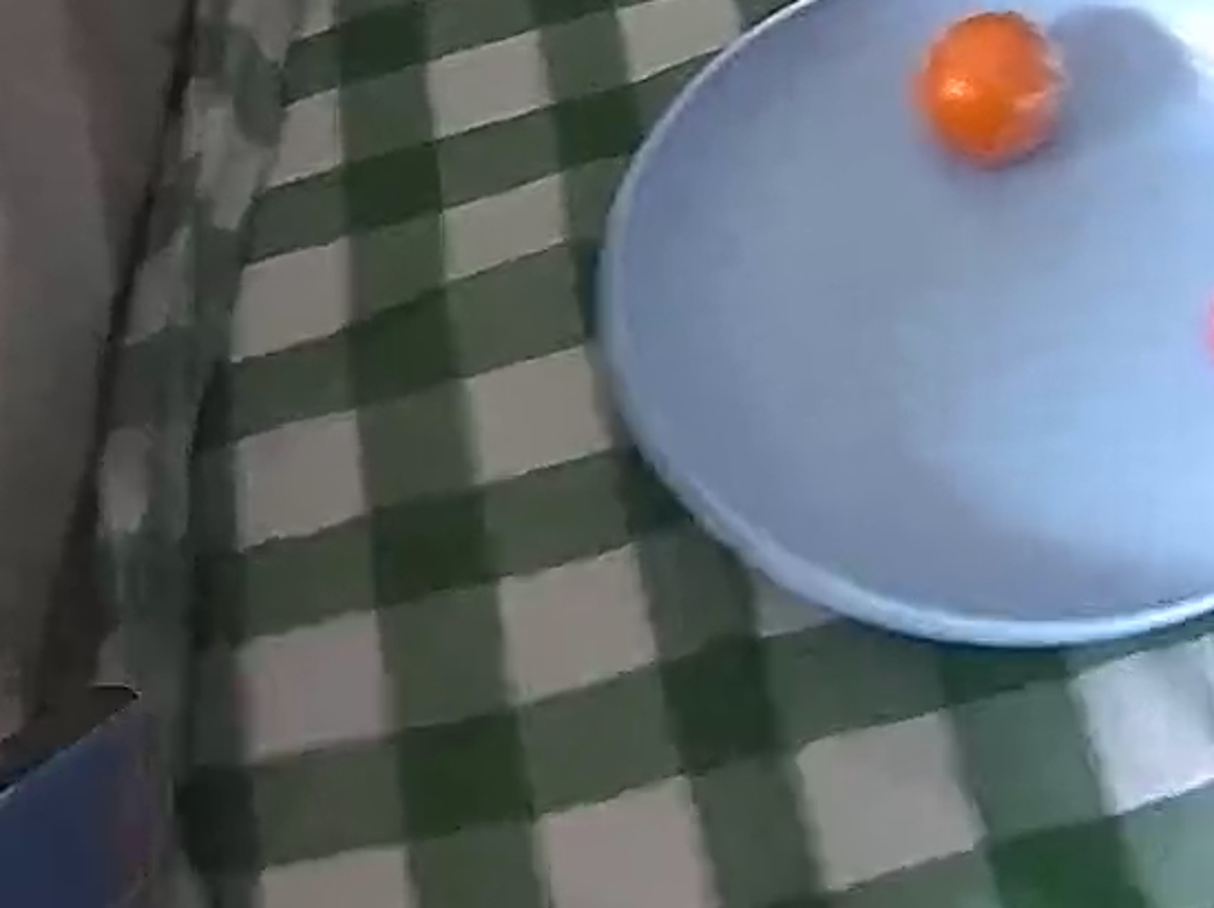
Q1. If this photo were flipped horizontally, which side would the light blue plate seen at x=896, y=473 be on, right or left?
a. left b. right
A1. a

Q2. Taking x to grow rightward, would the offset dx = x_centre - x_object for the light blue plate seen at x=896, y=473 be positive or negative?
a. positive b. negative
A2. b

